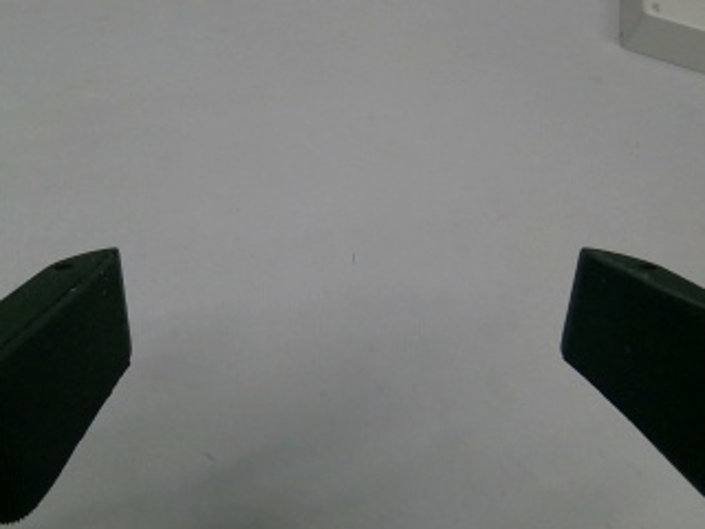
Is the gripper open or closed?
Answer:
It is open.
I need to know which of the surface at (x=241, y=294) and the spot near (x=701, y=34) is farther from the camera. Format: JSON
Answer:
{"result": "spot near (x=701, y=34)"}
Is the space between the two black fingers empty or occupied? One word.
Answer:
Empty
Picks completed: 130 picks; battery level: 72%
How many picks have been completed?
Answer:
130 picks
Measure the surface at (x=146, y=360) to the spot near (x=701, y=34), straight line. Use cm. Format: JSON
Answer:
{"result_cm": 38.4}
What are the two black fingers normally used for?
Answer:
They are used to grasp and hold objects.
